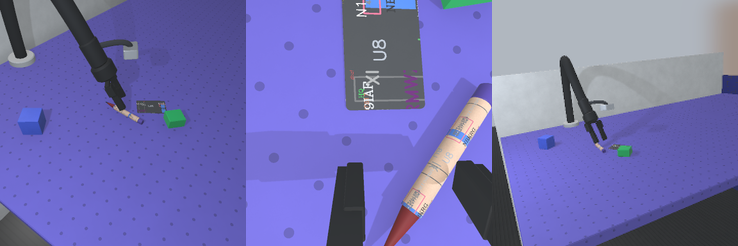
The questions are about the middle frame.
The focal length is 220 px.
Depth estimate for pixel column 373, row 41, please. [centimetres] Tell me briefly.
Roughly 15.2 cm from the viewpoint.
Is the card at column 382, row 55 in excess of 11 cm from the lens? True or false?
true
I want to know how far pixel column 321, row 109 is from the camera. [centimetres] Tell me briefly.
Somewhere near 14.2 cm.
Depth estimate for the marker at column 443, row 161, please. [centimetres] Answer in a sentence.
Its depth is about 13.7 cm.
